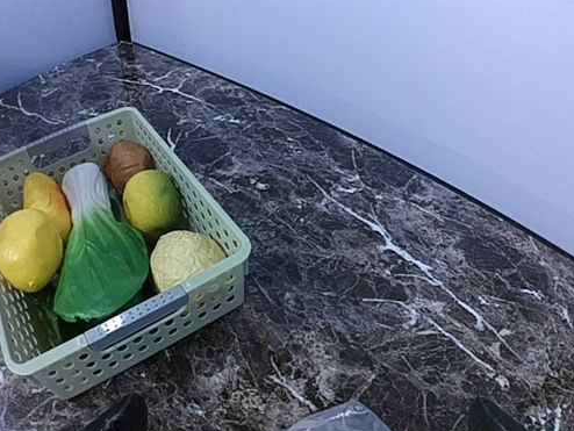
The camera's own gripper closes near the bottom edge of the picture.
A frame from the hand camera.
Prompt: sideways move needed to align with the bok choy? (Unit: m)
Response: 0.163 m to the left

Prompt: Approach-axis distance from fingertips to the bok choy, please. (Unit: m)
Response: 0.188 m

